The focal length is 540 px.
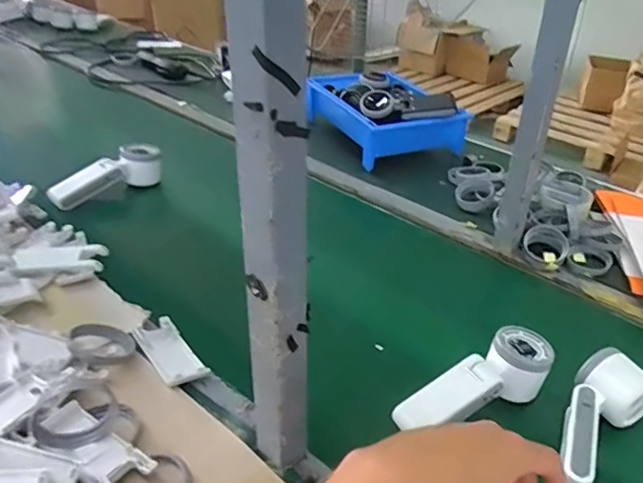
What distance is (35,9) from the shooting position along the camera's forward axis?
5.913ft

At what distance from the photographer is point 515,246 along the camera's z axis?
717mm

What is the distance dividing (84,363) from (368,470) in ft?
1.11

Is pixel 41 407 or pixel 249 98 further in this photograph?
pixel 41 407

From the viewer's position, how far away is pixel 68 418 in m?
0.47

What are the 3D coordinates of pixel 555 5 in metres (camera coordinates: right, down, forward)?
(0.250, -0.253, 0.551)

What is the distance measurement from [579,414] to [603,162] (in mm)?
2410

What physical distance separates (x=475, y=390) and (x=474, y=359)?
0.104 feet

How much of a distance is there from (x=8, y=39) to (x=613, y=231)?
2.11 m

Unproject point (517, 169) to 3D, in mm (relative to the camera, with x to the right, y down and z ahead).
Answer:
(248, -91, 658)

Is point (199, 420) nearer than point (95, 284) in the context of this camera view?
Yes

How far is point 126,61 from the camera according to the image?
4.957 feet

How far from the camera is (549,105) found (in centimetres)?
61.9

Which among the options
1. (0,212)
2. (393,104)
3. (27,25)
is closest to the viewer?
(0,212)

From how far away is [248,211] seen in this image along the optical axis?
0.33m

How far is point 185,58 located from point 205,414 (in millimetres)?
1214

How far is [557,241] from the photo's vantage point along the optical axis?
0.72m

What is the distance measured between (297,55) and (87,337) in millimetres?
394

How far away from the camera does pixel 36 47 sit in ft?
5.46

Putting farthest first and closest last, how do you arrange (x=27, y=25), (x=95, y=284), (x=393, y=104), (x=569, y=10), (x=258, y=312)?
1. (x=27, y=25)
2. (x=393, y=104)
3. (x=95, y=284)
4. (x=569, y=10)
5. (x=258, y=312)

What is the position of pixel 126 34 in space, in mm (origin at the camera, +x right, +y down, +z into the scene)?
(-588, -628, 1697)

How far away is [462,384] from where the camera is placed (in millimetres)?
494

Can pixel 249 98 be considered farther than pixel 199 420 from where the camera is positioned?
No
